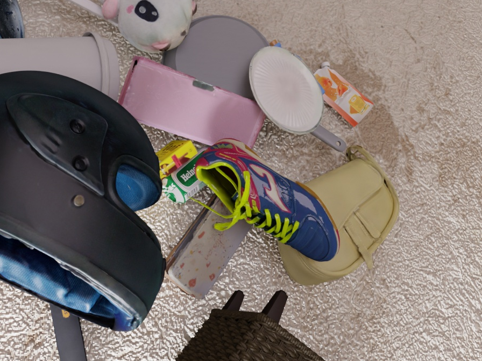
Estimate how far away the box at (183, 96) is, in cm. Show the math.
Edge pixels: (124, 82), (258, 135)
Physical size parallel to the image plane: about 21.8 cm
Apparent size = sqrt((258 - 124)^2 + (135 - 82)^2) = 144 px
Focal length: about 490 px
Distance from the camera = focal length * physical size / apparent size = 490 * 21.8 / 144 = 74.2 cm
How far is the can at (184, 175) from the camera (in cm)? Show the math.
Edge pixels: (162, 183), (205, 149)
Physical size parallel to the image plane: about 8.7 cm
Apparent size = sqrt((205 - 162)^2 + (183 - 149)^2) = 55 px
Distance from the camera = focal length * physical size / apparent size = 490 * 8.7 / 55 = 77.5 cm
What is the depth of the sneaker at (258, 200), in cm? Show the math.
Edge pixels: (194, 162), (334, 257)
Physical size parallel to the image plane: about 24.4 cm
Apparent size = sqrt((334 - 194)^2 + (257 - 162)^2) = 169 px
Distance from the camera = focal length * physical size / apparent size = 490 * 24.4 / 169 = 70.7 cm
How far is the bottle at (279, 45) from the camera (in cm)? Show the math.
Edge pixels: (271, 40), (324, 90)
Physical size parallel to the image plane: about 13.0 cm
Apparent size = sqrt((324 - 271)^2 + (90 - 40)^2) = 73 px
Distance from the camera = focal length * physical size / apparent size = 490 * 13.0 / 73 = 87.3 cm
